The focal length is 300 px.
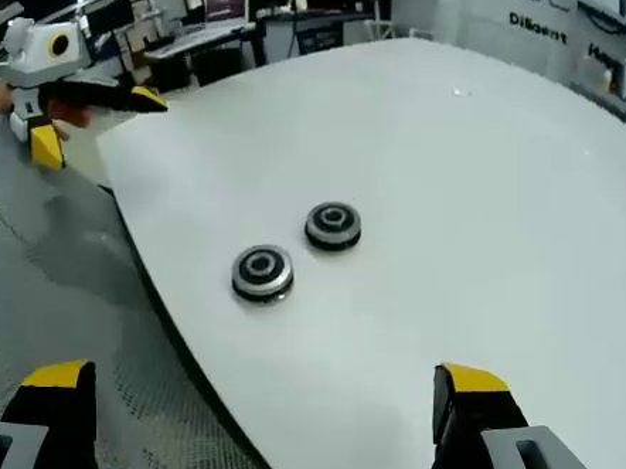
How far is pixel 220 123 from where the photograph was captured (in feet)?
1.114

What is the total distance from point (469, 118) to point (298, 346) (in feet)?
1.163

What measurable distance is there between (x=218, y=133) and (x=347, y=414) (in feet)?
1.020

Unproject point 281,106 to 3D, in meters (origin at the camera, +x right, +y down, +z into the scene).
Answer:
(-0.038, -0.164, 0.360)

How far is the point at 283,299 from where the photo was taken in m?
0.187

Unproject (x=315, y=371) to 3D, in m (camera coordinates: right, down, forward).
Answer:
(0.003, 0.077, 0.157)

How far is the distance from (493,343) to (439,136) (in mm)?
233

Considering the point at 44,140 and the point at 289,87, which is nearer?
the point at 44,140

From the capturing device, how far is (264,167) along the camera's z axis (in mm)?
275

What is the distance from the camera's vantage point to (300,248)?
0.698 ft

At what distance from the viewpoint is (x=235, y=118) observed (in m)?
0.347

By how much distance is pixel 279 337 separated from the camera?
171 millimetres

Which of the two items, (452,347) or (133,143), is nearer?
(452,347)

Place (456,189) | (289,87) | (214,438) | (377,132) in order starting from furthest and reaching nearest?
(289,87) > (377,132) > (456,189) > (214,438)

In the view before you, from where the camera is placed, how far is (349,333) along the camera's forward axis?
172 millimetres

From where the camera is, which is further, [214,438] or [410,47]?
[410,47]

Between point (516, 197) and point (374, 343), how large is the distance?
0.205m

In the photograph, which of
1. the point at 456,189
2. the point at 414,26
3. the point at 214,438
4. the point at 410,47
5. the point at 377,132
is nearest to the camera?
the point at 214,438

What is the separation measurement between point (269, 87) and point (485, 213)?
13.56 inches

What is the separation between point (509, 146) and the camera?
0.301 m

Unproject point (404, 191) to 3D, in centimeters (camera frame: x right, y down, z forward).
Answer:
(7.9, -3.5, 24.9)

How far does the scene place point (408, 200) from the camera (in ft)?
0.795

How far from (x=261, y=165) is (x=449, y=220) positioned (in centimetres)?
17.8
